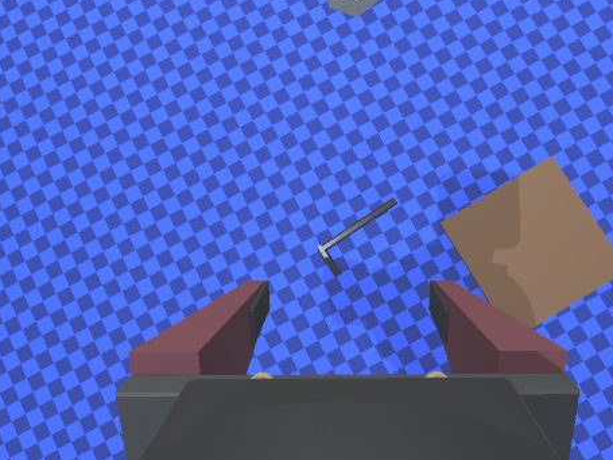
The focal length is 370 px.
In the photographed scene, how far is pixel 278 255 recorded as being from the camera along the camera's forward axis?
0.223 metres

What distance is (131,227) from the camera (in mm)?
239

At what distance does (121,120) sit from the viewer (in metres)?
0.243

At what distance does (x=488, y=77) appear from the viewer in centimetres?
20.5

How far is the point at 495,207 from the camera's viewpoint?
19.9 centimetres

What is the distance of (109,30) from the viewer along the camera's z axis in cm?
24.7

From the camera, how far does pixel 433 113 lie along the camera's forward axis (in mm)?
210

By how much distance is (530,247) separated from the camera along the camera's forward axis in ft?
0.638

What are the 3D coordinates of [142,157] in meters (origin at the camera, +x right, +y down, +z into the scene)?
(-0.097, -0.045, 0.240)
